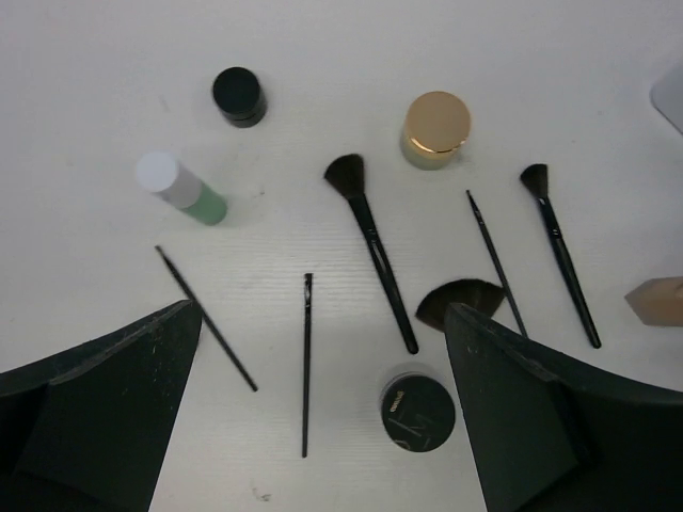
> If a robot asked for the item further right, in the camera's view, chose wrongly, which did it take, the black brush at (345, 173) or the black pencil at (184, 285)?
The black pencil.
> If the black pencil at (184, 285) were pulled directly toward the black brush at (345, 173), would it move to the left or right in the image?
Right.
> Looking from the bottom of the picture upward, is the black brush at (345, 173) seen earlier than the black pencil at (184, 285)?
No.
